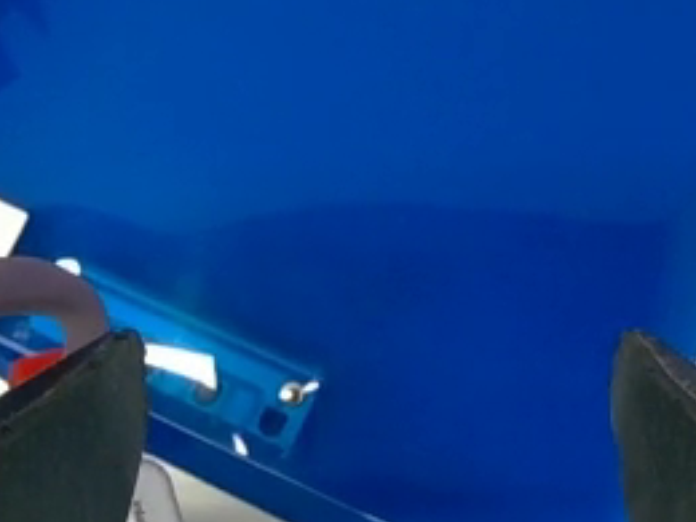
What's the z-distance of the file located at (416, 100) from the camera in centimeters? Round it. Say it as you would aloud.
Thirty-six centimetres.
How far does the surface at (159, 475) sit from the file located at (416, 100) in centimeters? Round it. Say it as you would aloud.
Eighteen centimetres.
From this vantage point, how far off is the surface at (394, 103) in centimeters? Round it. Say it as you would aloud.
Thirty-six centimetres.
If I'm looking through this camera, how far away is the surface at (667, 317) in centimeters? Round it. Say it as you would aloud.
Thirty-three centimetres.
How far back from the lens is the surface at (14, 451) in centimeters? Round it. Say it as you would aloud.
Ten centimetres.
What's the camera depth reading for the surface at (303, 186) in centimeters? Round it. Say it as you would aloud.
Thirty-six centimetres.
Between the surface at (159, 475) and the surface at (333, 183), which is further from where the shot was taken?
The surface at (333, 183).
